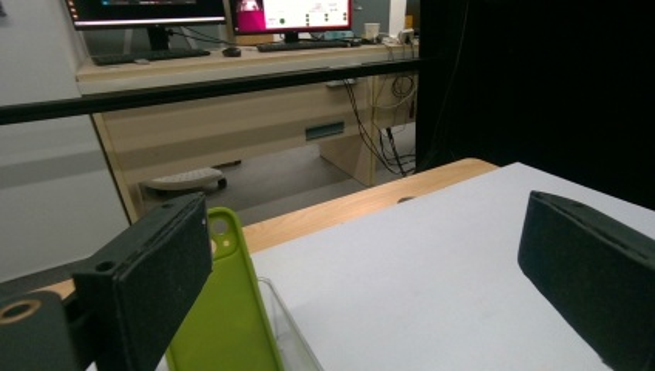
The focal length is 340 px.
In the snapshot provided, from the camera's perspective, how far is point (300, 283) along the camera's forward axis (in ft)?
1.225

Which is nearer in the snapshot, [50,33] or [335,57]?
[50,33]

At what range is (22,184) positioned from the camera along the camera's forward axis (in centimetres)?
110.8

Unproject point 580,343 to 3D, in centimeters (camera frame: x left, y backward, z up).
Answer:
(-22.4, -29.6, -14.2)

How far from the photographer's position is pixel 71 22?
134.5cm

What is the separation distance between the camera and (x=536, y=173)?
0.597m

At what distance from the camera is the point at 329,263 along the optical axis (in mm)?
404

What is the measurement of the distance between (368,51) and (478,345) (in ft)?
4.835

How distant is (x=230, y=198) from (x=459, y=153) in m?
1.216

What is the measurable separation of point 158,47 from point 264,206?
0.924m

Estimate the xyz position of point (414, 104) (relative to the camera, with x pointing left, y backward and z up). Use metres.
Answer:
(-0.472, -1.835, 0.442)

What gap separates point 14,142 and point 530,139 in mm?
1819

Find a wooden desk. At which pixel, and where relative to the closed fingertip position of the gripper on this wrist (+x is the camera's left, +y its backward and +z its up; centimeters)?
(232, 108), offset (40.9, -127.4, 32.3)

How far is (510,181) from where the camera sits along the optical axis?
0.573 m

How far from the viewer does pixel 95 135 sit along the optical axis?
1157 millimetres

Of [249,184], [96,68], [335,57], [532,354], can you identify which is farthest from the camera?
[249,184]

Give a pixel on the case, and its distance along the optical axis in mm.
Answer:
(224, 308), 257 mm

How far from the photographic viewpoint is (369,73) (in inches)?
49.26

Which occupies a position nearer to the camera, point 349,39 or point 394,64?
point 394,64
